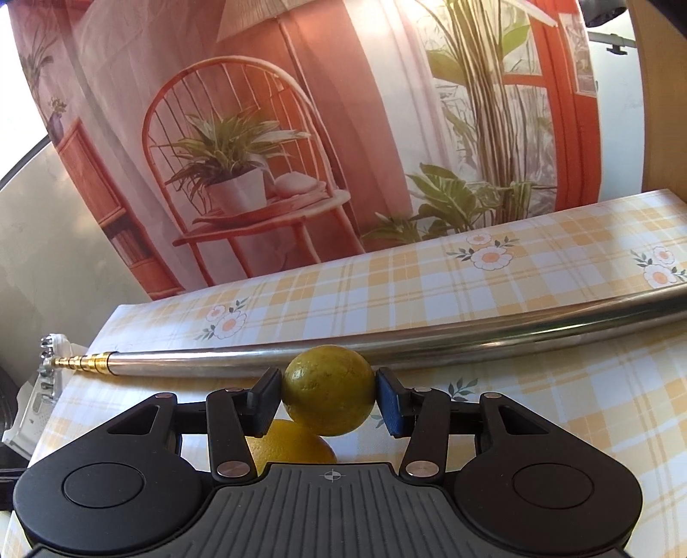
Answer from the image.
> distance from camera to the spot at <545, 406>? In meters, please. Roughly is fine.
Estimated at 0.15 m.
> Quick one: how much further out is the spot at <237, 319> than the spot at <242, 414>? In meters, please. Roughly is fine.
It's 0.24 m farther away.
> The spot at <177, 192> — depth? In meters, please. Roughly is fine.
About 0.64 m.
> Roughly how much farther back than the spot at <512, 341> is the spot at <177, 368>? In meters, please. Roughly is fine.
My estimate is 0.10 m.
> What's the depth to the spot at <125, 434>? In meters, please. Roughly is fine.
Around 0.07 m.
